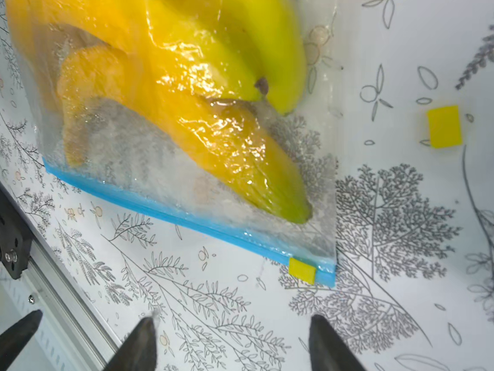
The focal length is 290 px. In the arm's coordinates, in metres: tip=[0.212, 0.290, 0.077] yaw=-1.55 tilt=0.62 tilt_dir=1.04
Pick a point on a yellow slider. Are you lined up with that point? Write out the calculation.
Yellow slider: at (302, 270)
Where the gripper would land if lowered vertically: (292, 259)
Error right in the picture ≈ 0.006 m
Error up in the picture ≈ -0.004 m
Picture right, in the arm's axes = (cos(yaw), sin(yaw)) = (cos(-1.55), sin(-1.55)) = (0.021, -1.000)
Picture up, in the arm's axes = (-sin(yaw), cos(yaw)) = (1.000, 0.021)
Move = error right * picture right + error up * picture up = 0.006 * (0.021, -1.000) + (-0.004) * (1.000, 0.021) = (-0.004, -0.006) m
Goal = tip + move = (0.212, 0.290) + (-0.004, -0.006) = (0.208, 0.284) m
Length of the move = sqrt((-0.004)^2 + (-0.006)^2) = 0.007 m
Lined up (within 0.02 m)? 0.007 < 0.02, so yes
